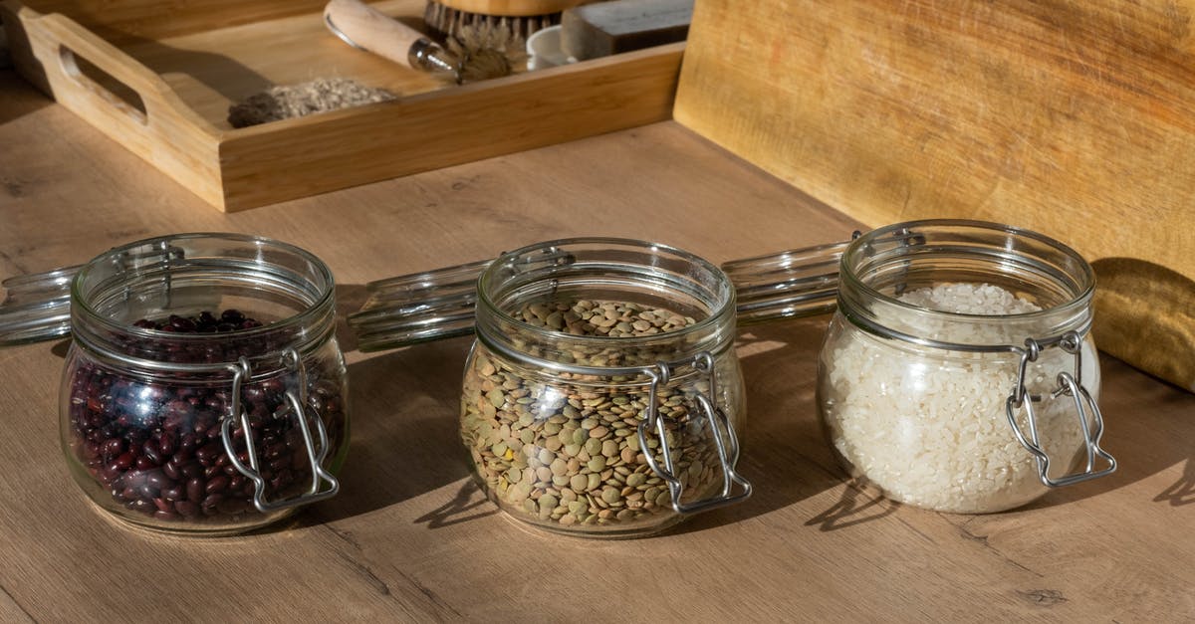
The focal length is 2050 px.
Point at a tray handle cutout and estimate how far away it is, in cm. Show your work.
Location: (103, 84)
Opposite edges: (59, 53), (148, 116)
Apparent size = sqrt((148 - 59)**2 + (116 - 53)**2) = 109 px
Physical size ~ 5.9 cm
Distance = focal length * physical size / apparent size = 2050 * 5.9 / 109 = 111.0 cm
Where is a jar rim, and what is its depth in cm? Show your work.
Location: (228, 237)
Opposite edges: (71, 287), (334, 280)
Apparent size = sqrt((334 - 71)**2 + (287 - 280)**2) = 263 px
Physical size ~ 9.5 cm
Distance = focal length * physical size / apparent size = 2050 * 9.5 / 263 = 74.0 cm
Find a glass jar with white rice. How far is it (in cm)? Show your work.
Location: (963, 366)
Opposite edges: (898, 225), (1026, 503)
Apparent size = sqrt((1026 - 898)**2 + (503 - 225)**2) = 306 px
Physical size ~ 11.3 cm
Distance = focal length * physical size / apparent size = 2050 * 11.3 / 306 = 75.7 cm
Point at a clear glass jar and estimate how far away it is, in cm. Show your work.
Location: (203, 382)
Opposite edges: (203, 235), (205, 533)
Apparent size = sqrt((205 - 203)**2 + (533 - 235)**2) = 298 px
Physical size ~ 10.6 cm
Distance = focal length * physical size / apparent size = 2050 * 10.6 / 298 = 72.9 cm
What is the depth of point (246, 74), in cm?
113.4
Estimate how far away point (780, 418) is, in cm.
83.5
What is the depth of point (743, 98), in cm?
108.3
